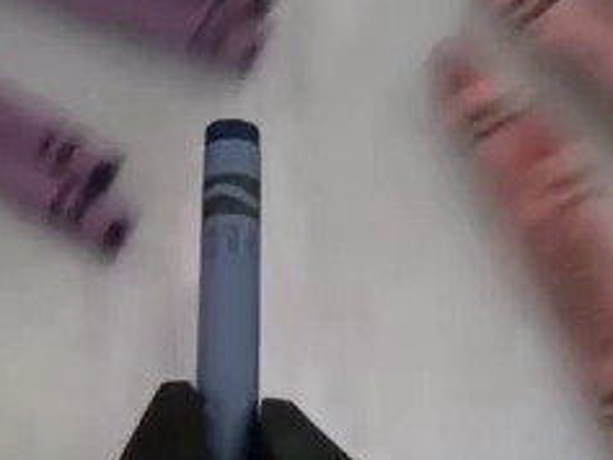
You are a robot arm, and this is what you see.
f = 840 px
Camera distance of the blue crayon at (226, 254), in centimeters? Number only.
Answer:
10.9
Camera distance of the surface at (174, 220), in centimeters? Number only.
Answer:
15.9
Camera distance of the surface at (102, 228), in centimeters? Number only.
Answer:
14.6
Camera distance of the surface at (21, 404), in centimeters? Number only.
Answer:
14.1
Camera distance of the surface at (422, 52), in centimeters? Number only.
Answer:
18.9
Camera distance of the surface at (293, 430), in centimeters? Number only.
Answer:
9.2
